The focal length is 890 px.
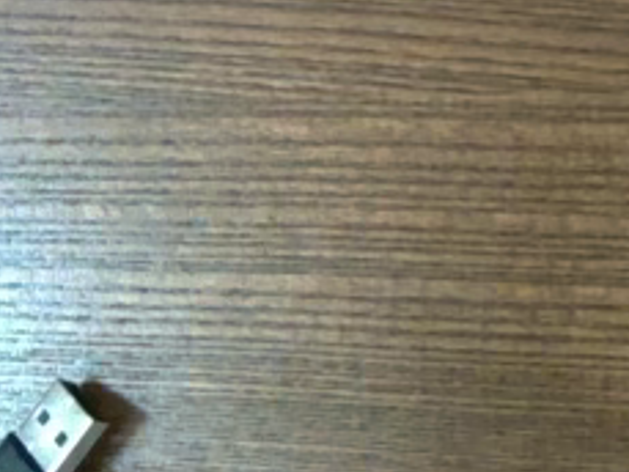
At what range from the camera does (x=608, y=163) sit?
0.467ft

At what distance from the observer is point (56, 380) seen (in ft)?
0.534

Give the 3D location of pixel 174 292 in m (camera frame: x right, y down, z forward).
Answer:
(-0.023, 0.010, 0.159)

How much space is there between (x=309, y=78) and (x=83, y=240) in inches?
1.94

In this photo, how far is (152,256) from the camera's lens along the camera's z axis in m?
0.161

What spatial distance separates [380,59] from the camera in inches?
6.11

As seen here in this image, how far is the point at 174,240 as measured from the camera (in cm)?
16.1

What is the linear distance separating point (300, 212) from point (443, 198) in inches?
0.97

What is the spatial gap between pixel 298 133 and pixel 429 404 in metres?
0.052

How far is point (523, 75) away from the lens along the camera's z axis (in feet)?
0.486

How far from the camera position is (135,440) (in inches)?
6.19

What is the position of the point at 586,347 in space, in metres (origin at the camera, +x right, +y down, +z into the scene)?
(0.044, 0.018, 0.139)

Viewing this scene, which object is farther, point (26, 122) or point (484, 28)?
point (26, 122)

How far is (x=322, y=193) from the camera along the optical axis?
0.155 meters

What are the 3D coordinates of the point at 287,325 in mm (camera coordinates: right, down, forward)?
(-4, 15, 153)

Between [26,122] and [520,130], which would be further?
[26,122]

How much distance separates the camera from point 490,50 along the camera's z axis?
150mm

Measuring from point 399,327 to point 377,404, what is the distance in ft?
0.043

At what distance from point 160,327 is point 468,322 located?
5.3 centimetres

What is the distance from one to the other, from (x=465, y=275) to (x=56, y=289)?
73mm

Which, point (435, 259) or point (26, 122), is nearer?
point (435, 259)
